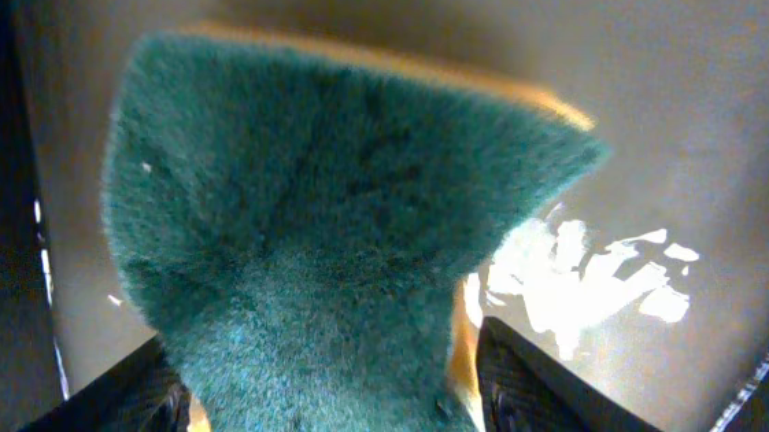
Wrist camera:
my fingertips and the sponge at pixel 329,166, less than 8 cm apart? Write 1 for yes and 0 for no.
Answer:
1
